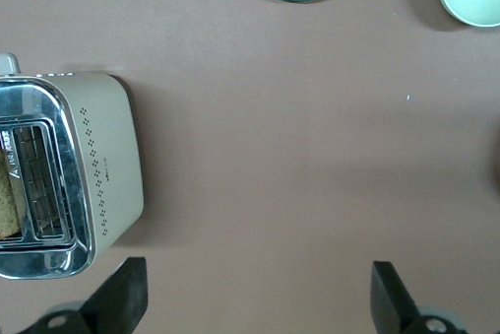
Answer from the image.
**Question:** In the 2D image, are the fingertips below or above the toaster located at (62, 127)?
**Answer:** Below.

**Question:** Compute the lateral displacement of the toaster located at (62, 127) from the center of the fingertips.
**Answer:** 0.25 meters left.

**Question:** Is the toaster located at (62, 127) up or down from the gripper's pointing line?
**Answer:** Up.

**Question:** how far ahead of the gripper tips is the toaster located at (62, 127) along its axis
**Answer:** Roughly 0.28 meters.

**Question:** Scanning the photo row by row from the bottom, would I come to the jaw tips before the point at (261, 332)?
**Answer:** No.

